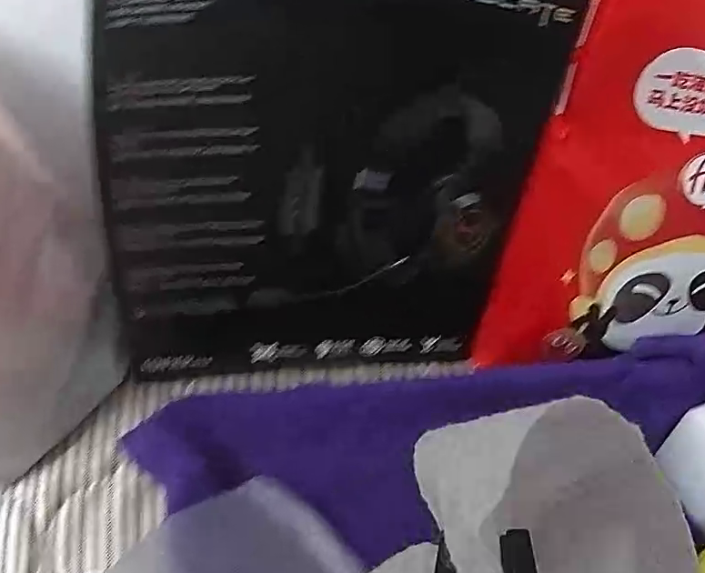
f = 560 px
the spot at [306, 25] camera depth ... 211 mm
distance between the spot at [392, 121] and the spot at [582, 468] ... 176 mm
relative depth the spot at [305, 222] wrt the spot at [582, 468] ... 153 mm
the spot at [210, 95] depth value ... 223 mm
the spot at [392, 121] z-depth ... 244 mm
